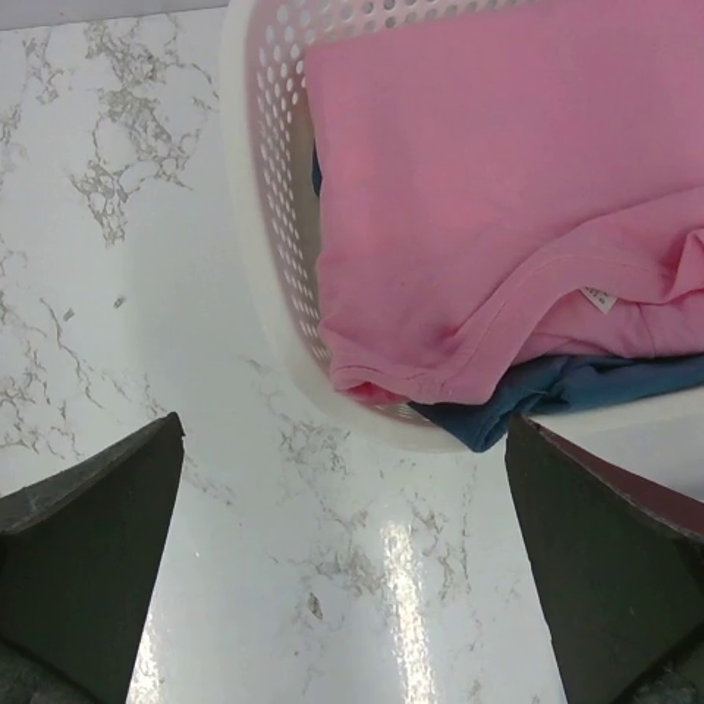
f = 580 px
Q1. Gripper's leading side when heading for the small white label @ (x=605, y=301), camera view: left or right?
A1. Right.

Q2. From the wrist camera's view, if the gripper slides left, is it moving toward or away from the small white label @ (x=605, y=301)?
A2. Away from.

